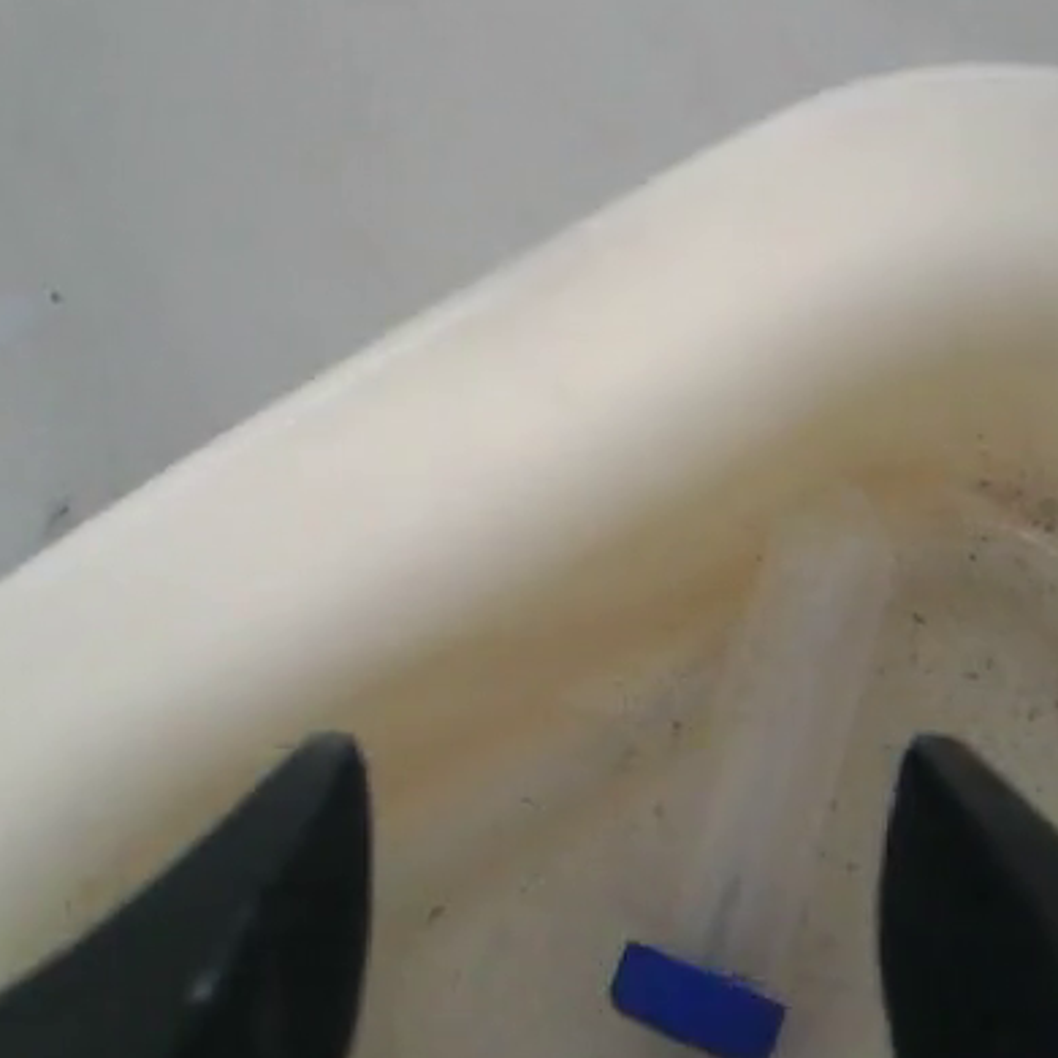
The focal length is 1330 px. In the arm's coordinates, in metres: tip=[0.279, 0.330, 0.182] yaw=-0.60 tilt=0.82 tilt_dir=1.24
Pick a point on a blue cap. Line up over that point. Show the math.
Blue cap: at (701, 1005)
Going straight down, the gripper lands at: (849, 981)
Offset right in the picture: about -0.030 m
Offset up in the picture: about -0.005 m
Picture right, in the arm's axes = (cos(yaw), sin(yaw)) = (cos(-0.60), sin(-0.60)) = (0.825, -0.565)
Picture up, in the arm's axes = (-sin(yaw), cos(yaw)) = (0.565, 0.825)
Move = offset right * picture right + offset up * picture up = -0.030 * (0.825, -0.565) + (-0.005) * (0.565, 0.825) = (-0.028, 0.013) m
Goal = tip + move = (0.279, 0.330) + (-0.028, 0.013) = (0.251, 0.343) m
Length of the move = sqrt((-0.028)^2 + 0.013^2) = 0.031 m
Already lined up (within 0.02 m)? 0.031 >= 0.02, so no
